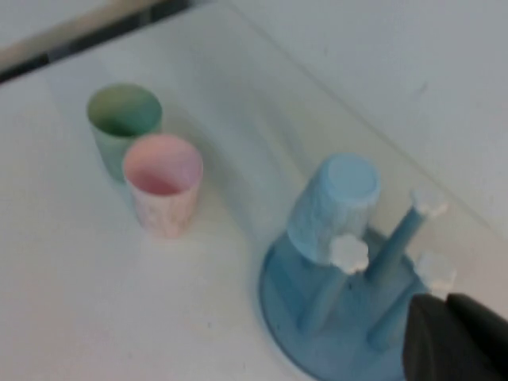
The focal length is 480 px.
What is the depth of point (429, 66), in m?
0.584
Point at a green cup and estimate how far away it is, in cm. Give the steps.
Pixel: (124, 110)
Edge pixels: (99, 150), (143, 89)
Size in the image = sqrt((143 - 99)**2 + (150 - 89)**2) = 75 px
Physical size ~ 8.3 cm
Depth = focal length * physical size / size in the image = 480 * 8.3 / 75 = 53.1 cm
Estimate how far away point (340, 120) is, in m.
0.682
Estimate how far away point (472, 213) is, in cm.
62.6
